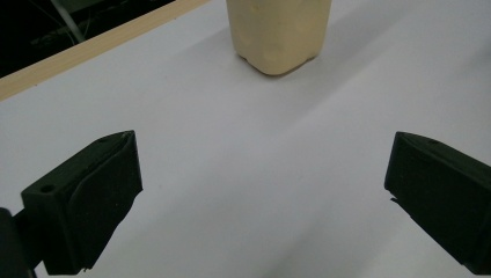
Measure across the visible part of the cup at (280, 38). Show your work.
Real span ≈ 9.7 cm
Endpoints: (232, 38), (324, 38)
Span in pixels = 324 - 232 = 92 px
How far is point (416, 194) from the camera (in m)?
0.080
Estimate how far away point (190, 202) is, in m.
0.190
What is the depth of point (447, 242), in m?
0.070
